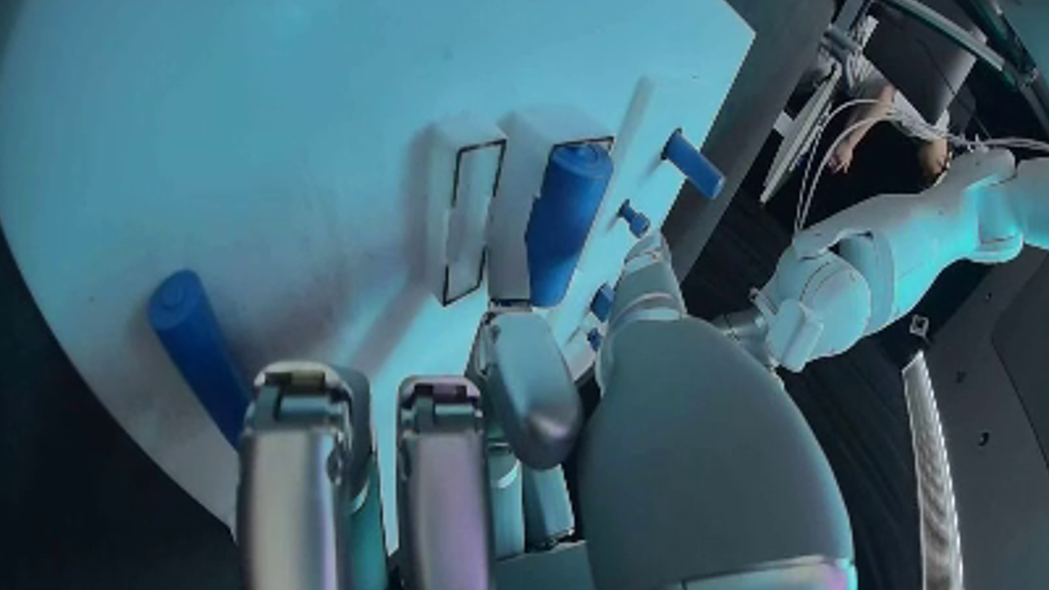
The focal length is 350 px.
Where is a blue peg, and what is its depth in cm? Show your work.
Pixel: (567, 216)
Opposite edges: (530, 211), (588, 230)
Apparent size = sqrt((588 - 530)^2 + (230 - 211)^2) = 61 px
True size ≈ 2.3 cm
Distance = focal length * true size / apparent size = 350 * 2.3 / 61 = 13.2 cm
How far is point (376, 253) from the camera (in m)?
0.104
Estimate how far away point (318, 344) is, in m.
0.103
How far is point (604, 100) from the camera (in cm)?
15.0
